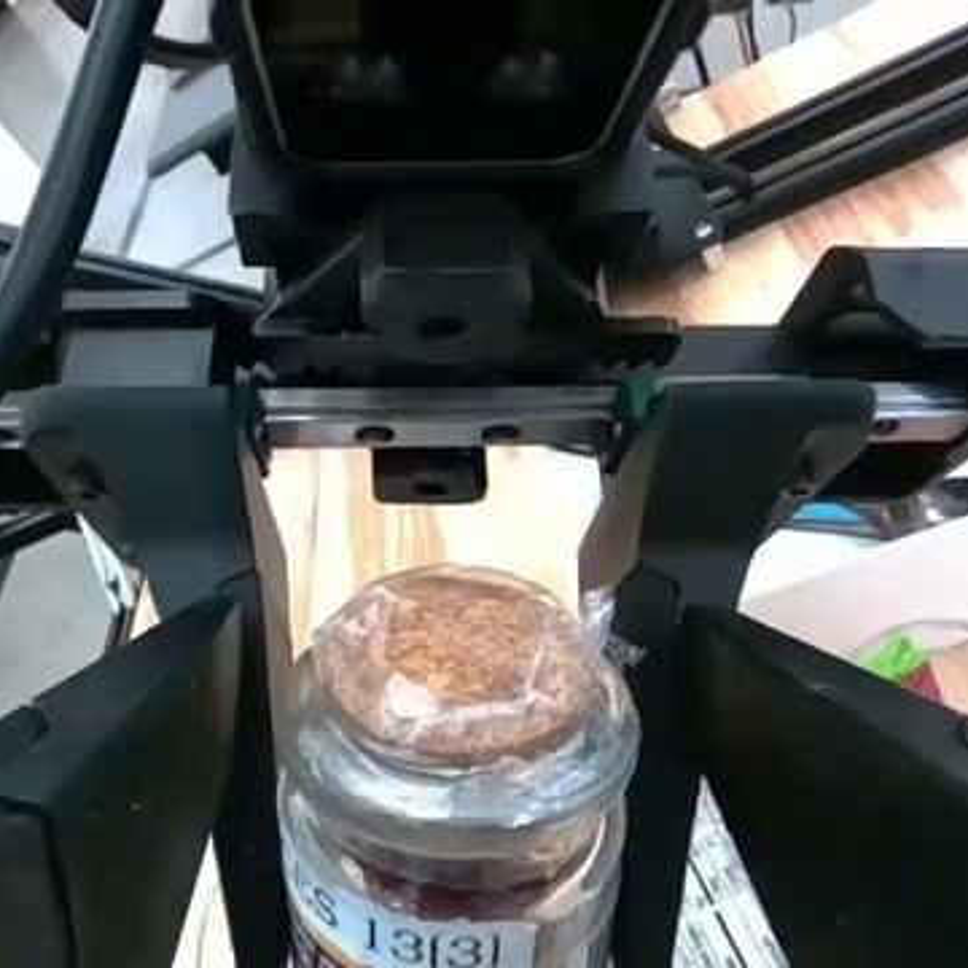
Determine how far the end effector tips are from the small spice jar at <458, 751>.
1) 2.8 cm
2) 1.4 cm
1
